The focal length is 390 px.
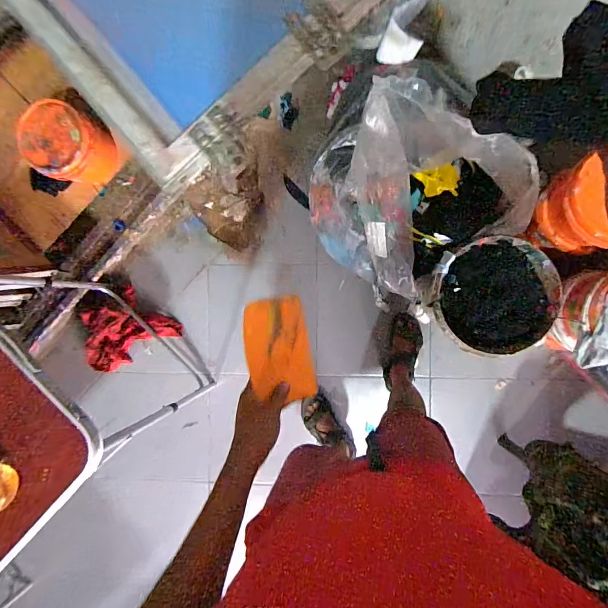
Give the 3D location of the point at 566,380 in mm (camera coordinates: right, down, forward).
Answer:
(887, 258, 1253)

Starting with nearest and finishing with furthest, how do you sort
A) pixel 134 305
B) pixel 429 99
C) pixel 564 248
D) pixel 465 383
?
1. pixel 429 99
2. pixel 564 248
3. pixel 465 383
4. pixel 134 305

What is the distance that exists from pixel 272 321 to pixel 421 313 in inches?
35.24

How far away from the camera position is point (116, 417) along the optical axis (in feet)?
5.009

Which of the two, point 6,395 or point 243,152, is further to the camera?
point 243,152

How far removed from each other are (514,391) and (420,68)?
1.078m

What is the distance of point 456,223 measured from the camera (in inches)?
39.19

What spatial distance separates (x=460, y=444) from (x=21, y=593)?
1631 millimetres

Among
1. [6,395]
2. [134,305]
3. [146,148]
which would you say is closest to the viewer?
[146,148]

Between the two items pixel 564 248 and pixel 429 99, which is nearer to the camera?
pixel 429 99

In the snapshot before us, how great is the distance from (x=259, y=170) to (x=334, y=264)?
1.399 ft

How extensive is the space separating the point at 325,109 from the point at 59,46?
99.4 centimetres

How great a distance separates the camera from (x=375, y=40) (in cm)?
113.4

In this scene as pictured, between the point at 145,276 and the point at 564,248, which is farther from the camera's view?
the point at 145,276

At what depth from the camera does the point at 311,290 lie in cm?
140.8

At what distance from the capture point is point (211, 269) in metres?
1.454

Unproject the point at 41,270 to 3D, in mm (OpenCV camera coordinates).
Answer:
(-842, -108, 1322)

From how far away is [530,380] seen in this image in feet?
4.213

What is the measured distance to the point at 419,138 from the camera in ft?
3.025

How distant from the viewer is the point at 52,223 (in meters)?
1.349

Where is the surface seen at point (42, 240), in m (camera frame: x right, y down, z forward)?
(-0.866, -0.212, 1.364)

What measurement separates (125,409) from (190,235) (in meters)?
0.713

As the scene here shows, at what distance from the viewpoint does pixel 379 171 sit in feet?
3.097
